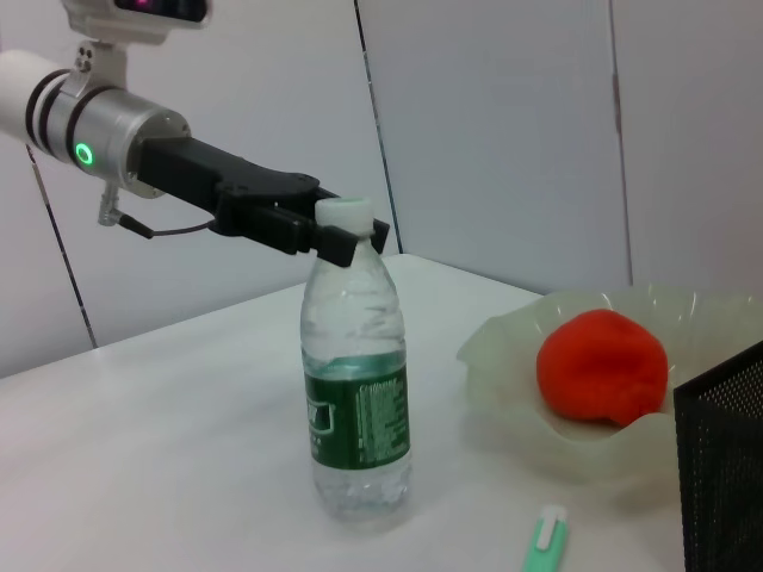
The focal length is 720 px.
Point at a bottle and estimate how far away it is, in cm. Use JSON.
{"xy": [353, 330], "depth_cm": 39.6}
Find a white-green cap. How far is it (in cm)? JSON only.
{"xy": [351, 215], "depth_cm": 39.4}
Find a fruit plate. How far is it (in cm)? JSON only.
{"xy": [703, 330], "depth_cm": 51.6}
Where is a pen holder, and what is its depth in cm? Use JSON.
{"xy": [713, 513], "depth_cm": 29.0}
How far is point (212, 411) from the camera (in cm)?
60.8
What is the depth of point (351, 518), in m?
0.434
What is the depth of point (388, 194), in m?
0.953
